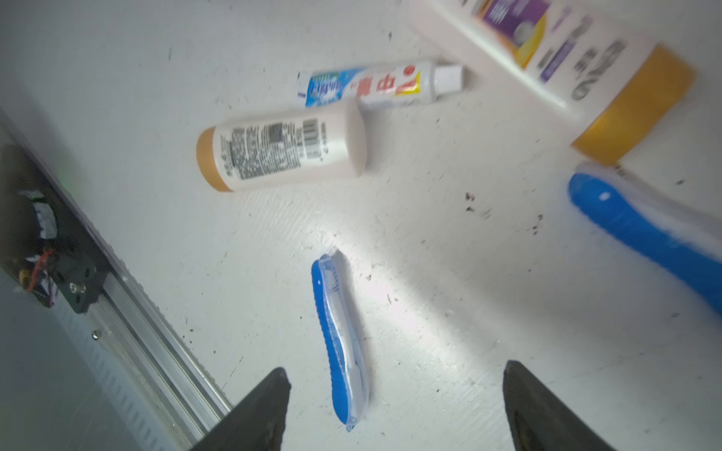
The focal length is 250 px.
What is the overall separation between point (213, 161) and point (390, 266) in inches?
5.24

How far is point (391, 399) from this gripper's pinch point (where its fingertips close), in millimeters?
86

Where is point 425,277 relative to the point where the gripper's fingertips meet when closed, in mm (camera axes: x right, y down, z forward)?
(26, -27, 57)

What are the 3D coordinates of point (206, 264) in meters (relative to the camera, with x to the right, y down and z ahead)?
(-0.147, 0.023, 0.212)

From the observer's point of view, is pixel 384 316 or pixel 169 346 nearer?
pixel 384 316

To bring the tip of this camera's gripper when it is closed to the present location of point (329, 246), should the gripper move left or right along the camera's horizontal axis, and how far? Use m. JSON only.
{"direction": "left", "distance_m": 0.035}

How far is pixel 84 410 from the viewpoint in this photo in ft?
0.954

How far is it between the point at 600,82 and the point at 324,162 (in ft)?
0.417

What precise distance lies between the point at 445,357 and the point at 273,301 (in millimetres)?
127

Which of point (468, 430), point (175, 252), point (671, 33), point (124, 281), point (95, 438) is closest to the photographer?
point (671, 33)

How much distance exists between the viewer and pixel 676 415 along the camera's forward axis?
0.389 ft

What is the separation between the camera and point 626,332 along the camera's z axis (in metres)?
0.123

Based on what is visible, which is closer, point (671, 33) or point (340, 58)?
point (671, 33)

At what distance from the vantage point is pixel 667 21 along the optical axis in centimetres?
11.1

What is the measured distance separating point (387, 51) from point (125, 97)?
0.251 meters

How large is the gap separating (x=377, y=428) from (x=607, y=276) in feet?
0.524

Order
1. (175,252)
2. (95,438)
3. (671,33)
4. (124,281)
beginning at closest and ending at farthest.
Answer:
(671,33)
(175,252)
(124,281)
(95,438)

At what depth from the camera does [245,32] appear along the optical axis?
0.181m

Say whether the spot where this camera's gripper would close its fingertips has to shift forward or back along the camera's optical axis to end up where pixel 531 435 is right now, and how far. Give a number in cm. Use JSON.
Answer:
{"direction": "back", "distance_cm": 2.5}

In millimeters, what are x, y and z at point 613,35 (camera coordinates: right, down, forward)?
(91, -74, 99)

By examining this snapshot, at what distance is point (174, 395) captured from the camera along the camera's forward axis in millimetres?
237

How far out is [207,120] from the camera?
19.9 cm

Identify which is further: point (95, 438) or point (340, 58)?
point (95, 438)

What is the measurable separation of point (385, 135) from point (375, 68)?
0.035m

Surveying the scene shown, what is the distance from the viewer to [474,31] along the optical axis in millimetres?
115

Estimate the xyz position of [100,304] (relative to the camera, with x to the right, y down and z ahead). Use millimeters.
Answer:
(-296, 67, 265)

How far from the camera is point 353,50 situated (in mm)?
156
